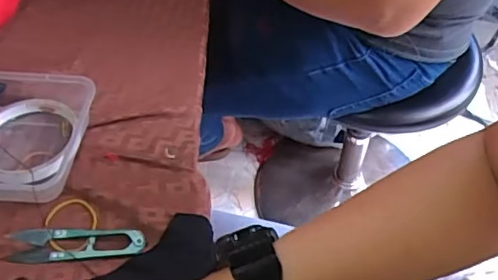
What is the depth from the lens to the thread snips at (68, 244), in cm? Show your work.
Edges: (11, 240), (146, 240)
Actual size parallel to the image plane ≈ 10.2 cm
Size in the image = 146 - 11 = 135 px
Focal length ≈ 540 px
Depth = focal length * actual size / size in the image = 540 * 10.2 / 135 = 40.8 cm
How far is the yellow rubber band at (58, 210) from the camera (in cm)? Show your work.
Edges: (49, 243), (97, 211)
Actual size parallel to the image plane ≈ 4.5 cm
Size in the image = sqrt((97 - 49)^2 + (243 - 211)^2) = 58 px
Depth = focal length * actual size / size in the image = 540 * 4.5 / 58 = 41.9 cm
